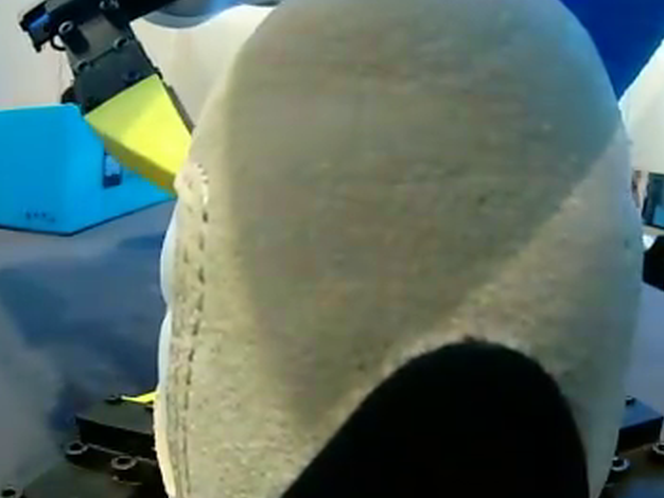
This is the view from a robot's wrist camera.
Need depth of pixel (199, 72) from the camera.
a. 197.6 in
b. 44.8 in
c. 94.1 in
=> c
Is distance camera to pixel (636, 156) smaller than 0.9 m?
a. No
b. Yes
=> a
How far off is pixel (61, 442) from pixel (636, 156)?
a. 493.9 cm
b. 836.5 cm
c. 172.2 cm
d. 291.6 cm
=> d
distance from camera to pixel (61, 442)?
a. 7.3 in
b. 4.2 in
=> b
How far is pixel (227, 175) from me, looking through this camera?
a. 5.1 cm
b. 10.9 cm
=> a
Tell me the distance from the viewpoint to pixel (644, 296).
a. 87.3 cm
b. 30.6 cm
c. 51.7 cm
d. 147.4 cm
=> b
